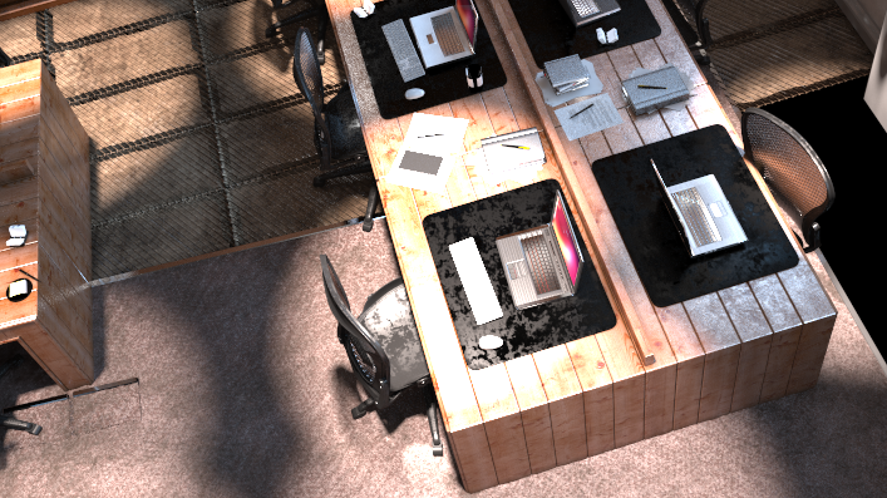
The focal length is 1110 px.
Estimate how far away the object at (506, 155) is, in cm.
545.8
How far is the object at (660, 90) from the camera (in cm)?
559.9
